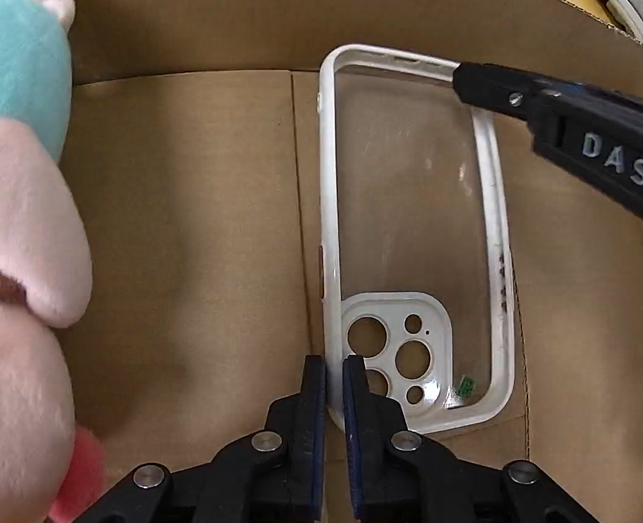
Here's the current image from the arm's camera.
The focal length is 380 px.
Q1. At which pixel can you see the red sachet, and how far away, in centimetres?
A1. Red sachet not visible.

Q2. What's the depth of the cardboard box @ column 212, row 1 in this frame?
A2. 12.5 centimeters.

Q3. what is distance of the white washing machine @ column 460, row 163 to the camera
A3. No white washing machine visible.

